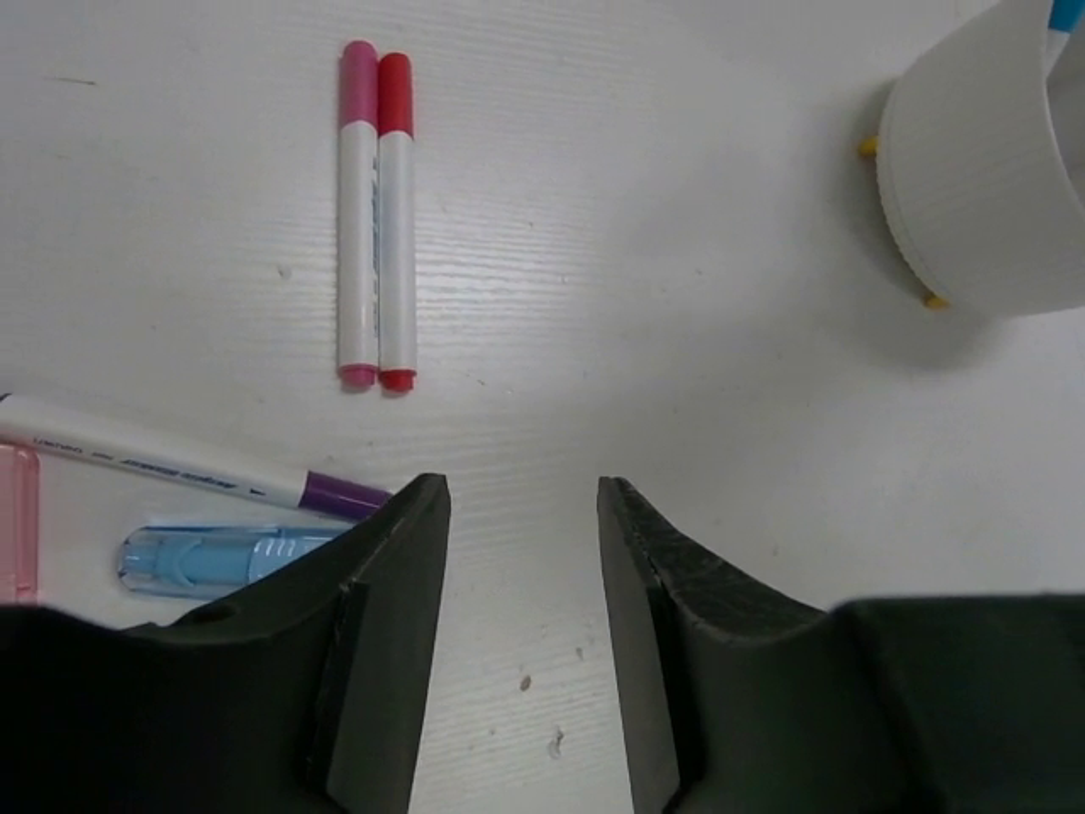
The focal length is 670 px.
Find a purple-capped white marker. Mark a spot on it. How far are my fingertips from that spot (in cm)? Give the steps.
Where the fingertips would meet: at (521, 489), depth ≈ 14.9 cm
Purple-capped white marker: at (31, 423), depth ≈ 19.2 cm
Ahead = object depth − fingertip depth = 19.2 − 14.9 = 4.3 cm
Right of the fingertips ≈ -14.6 cm
Down from the fingertips ≈ -1.4 cm
Total distance = √(ahead² + right² + down²) = √(4.3² + (-14.6)² + (-1.4)²) = 15.3 cm
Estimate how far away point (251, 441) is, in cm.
21.9
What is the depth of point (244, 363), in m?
0.220
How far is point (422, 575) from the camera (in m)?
0.116
